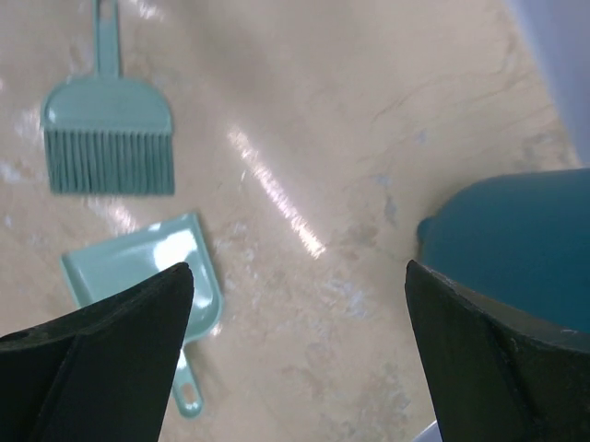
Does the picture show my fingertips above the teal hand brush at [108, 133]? No.
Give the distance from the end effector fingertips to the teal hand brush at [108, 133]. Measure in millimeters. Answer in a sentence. From the end effector fingertips to the teal hand brush at [108, 133] it is 309 mm.
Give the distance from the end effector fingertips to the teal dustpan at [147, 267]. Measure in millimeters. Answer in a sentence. From the end effector fingertips to the teal dustpan at [147, 267] it is 294 mm.
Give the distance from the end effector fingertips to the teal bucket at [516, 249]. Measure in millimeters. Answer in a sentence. From the end effector fingertips to the teal bucket at [516, 249] it is 216 mm.
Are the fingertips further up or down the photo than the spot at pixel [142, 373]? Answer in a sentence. In the photo, the fingertips appear further up.
